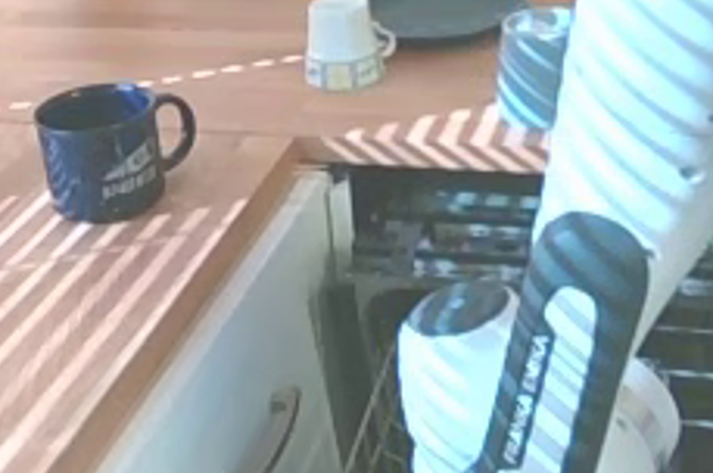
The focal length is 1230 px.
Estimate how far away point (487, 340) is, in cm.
76.0
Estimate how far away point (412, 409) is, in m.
0.790
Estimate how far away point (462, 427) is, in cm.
77.5
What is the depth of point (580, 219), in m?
0.641
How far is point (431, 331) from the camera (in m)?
0.770
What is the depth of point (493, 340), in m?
0.762
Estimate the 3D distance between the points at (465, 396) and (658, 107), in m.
0.248
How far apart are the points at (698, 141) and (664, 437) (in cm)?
22.0
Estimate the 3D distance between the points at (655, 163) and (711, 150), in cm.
2.9
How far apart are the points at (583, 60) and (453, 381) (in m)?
0.231
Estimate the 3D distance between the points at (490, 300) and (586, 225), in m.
0.163
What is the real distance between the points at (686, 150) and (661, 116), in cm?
2.2
